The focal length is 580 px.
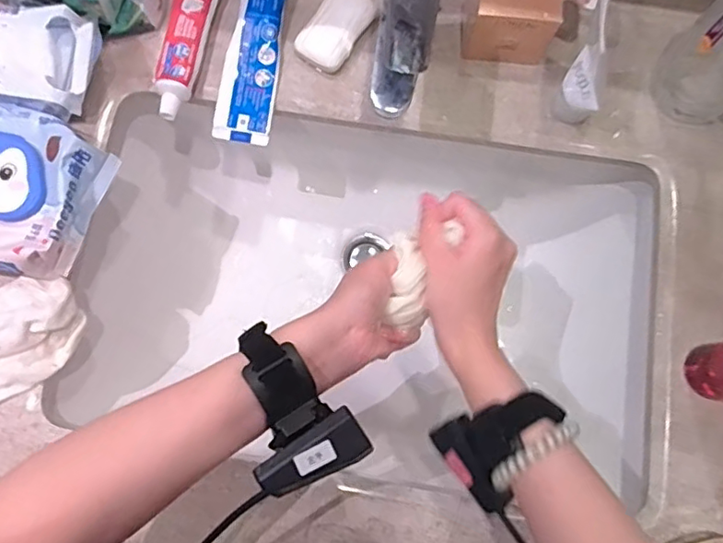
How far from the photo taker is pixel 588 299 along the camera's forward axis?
0.616 m

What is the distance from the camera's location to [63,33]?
20.19 inches

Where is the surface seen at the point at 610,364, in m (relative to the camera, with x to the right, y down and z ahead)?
(0.244, 0.091, 0.580)

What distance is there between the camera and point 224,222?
2.211 feet

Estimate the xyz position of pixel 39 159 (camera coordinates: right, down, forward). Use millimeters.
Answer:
(-268, -93, 469)

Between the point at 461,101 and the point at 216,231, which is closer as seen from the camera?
the point at 461,101

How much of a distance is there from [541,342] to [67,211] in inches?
19.28

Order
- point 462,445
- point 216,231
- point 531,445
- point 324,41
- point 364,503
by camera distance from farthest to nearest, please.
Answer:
point 216,231 → point 324,41 → point 364,503 → point 462,445 → point 531,445

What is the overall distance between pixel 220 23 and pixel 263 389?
14.87 inches

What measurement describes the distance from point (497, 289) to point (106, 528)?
288 millimetres

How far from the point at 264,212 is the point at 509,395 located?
0.407 meters

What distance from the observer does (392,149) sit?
2.240 feet

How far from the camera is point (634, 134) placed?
0.548 meters

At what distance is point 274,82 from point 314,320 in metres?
0.273

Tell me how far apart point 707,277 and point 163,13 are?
55.5 cm

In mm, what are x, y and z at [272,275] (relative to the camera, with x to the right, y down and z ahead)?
(-105, 4, 676)

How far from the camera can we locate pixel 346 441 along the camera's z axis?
352mm

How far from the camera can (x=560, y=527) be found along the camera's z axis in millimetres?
327

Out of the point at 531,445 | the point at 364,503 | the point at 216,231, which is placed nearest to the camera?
the point at 531,445

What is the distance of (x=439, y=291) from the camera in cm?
41.3

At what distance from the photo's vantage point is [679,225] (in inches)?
20.61

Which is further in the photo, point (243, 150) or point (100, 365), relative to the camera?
point (243, 150)

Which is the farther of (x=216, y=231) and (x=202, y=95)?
(x=216, y=231)
